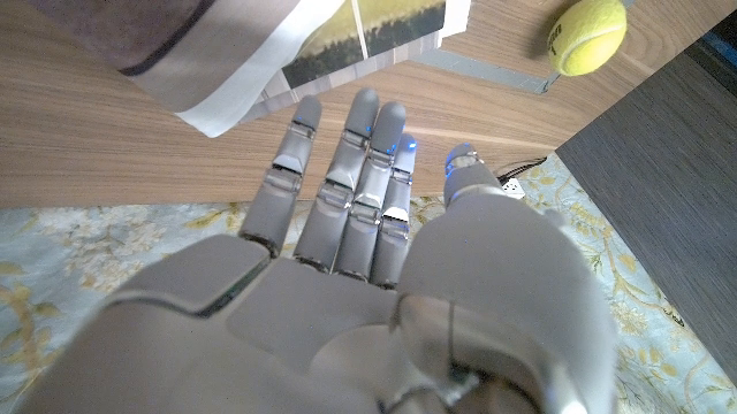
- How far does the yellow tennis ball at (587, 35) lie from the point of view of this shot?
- Around 0.255 meters.
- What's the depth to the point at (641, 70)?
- It's about 0.410 meters away.
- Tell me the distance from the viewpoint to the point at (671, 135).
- Approximately 1.221 meters.
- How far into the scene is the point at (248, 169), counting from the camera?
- Estimated at 0.348 meters.
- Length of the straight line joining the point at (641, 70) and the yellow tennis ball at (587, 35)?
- roughly 0.271 meters
